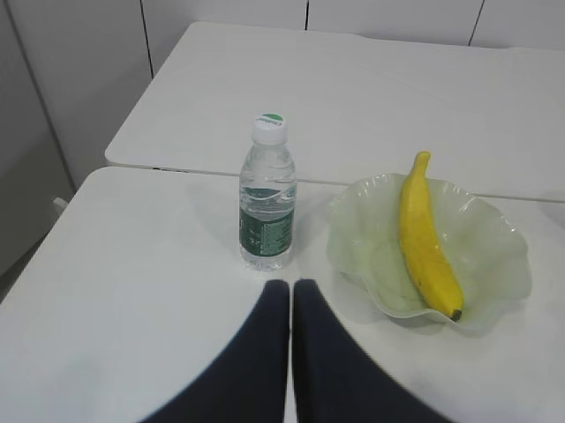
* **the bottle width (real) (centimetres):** 5
